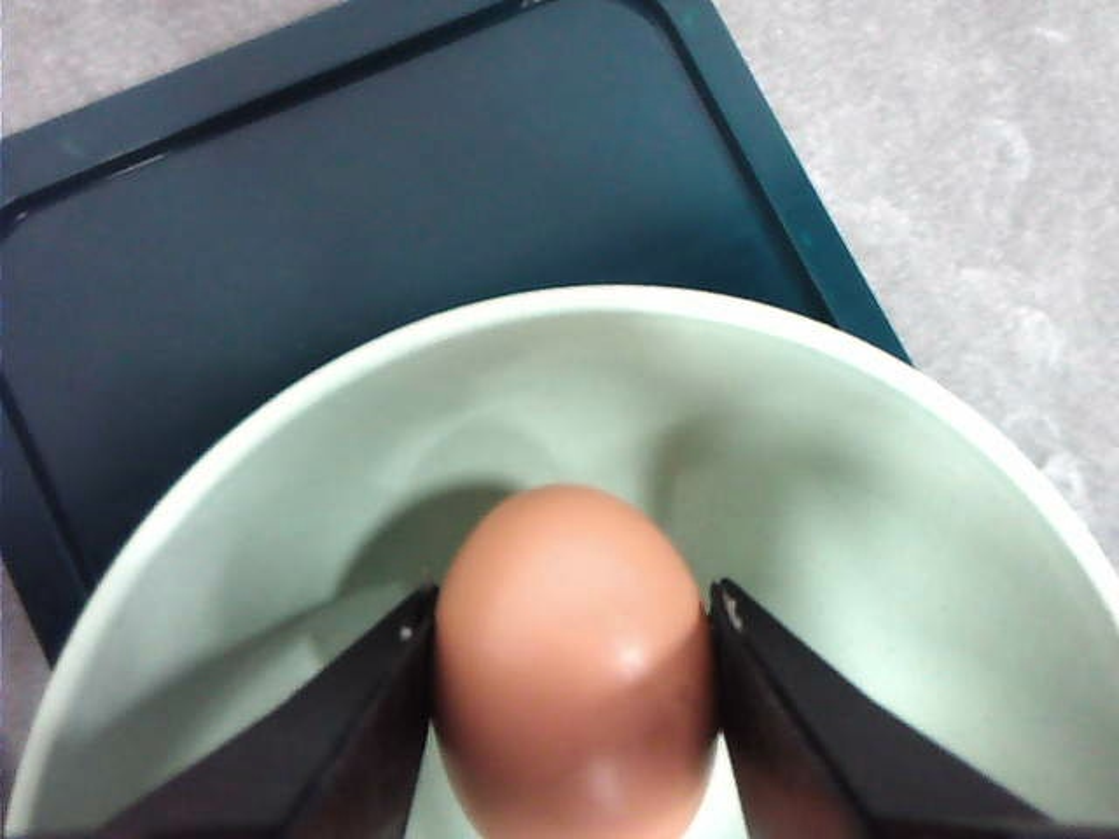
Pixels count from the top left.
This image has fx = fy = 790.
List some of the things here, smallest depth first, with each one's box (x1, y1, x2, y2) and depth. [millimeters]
1. light green bowl: [9, 287, 1119, 832]; 121 mm
2. black tray: [0, 0, 904, 657]; 149 mm

